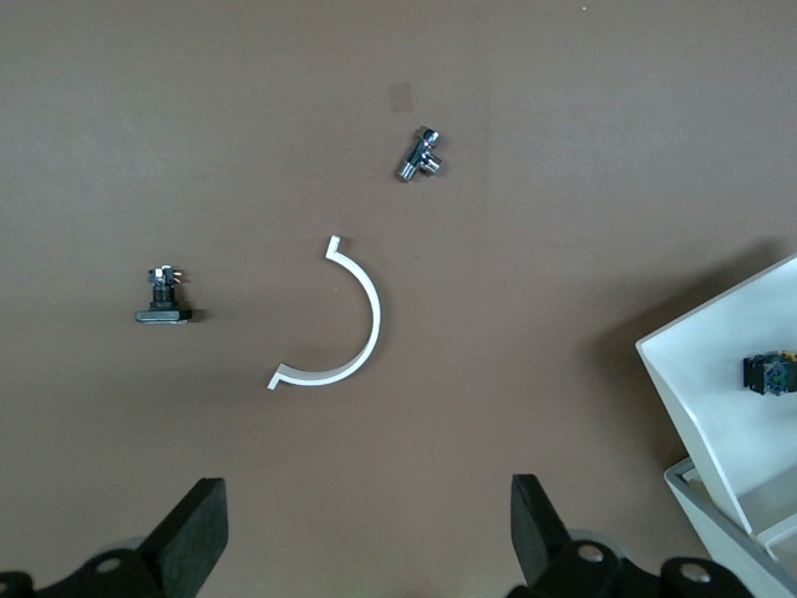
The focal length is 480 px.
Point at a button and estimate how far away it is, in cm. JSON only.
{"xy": [768, 371], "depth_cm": 51.0}
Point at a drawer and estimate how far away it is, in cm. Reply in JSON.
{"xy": [715, 375], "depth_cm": 54.7}
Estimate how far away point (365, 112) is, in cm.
52.4
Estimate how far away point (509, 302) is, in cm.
56.9
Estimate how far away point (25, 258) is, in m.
0.546
